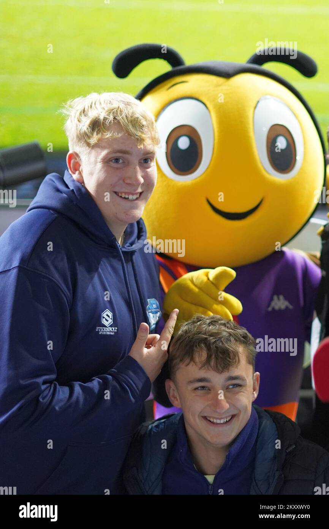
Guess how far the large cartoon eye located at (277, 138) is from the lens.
About 280.9 centimetres from the camera.

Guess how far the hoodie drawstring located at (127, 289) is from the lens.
About 246.9 centimetres from the camera.

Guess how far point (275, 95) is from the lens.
About 285.2 centimetres from the camera.

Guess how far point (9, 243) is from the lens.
About 230.2 centimetres from the camera.

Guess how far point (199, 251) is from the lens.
About 283.9 centimetres from the camera.

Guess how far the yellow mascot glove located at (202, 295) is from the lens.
About 261.9 centimetres from the camera.

